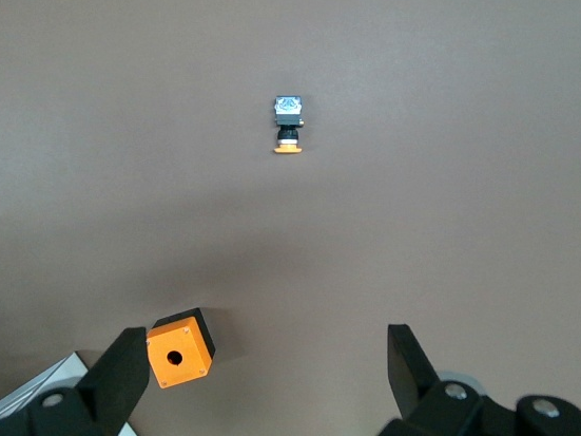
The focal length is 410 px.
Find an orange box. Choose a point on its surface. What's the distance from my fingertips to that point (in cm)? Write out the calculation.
Where the fingertips would meet: at (267, 333), depth ≈ 16.4 cm
Orange box: at (180, 348), depth ≈ 56.7 cm
Forward = object depth − fingertip depth = 56.7 − 16.4 = 40.3 cm
Right of the fingertips ≈ -14.8 cm
Down from the fingertips ≈ 17.0 cm
Straight-line distance = √(forward² + right² + down²) = √(40.3² + (-14.8)² + 17.0²) = 46.2 cm
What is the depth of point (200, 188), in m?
0.600
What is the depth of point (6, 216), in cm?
60.9
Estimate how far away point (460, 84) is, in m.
0.574
